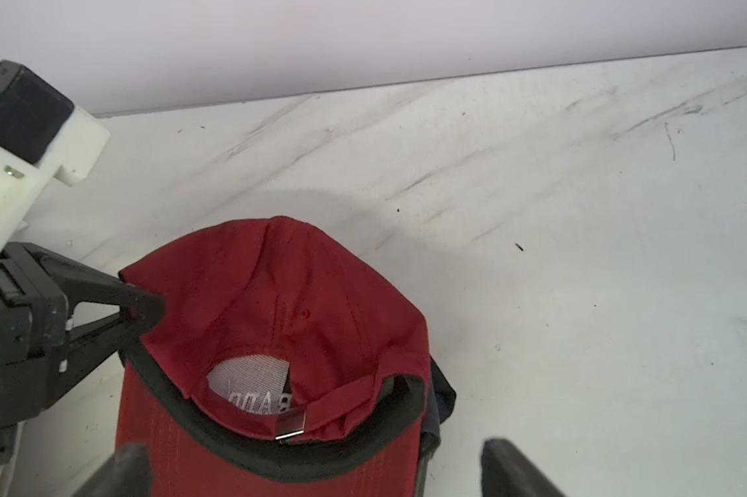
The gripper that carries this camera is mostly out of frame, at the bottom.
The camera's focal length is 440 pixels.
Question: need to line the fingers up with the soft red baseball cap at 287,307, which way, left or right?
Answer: left

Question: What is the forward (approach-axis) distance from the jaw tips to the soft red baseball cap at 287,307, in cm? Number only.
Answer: 20

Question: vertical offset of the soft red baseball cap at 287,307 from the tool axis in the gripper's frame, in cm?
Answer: down by 12

